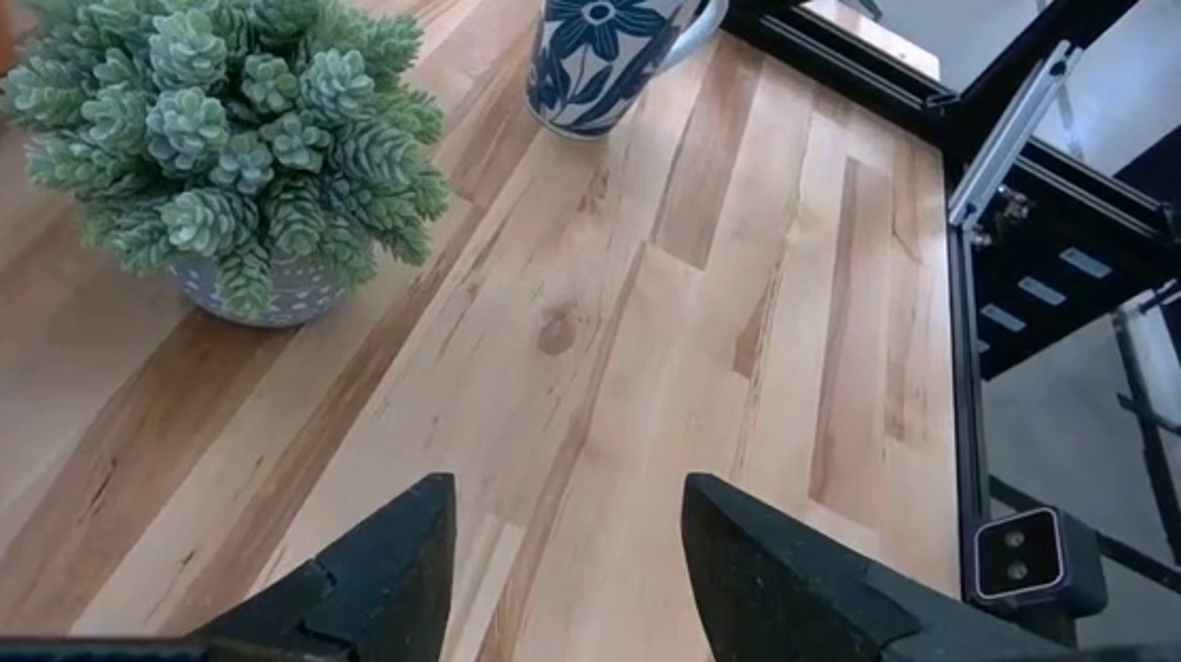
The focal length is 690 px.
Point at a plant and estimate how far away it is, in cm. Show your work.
Position in the image: (147, 83)
Opposite edges: (28, 158), (426, 158)
Apparent span = 426 - 28 = 398 px
Actual span ≈ 12.3 cm
Depth = focal length × actual span / apparent span = 690 × 12.3 / 398 = 21.3 cm
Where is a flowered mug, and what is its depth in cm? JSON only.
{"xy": [608, 41], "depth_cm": 38.8}
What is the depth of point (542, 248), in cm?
39.1
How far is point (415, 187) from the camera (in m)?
0.25
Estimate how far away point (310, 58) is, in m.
0.22
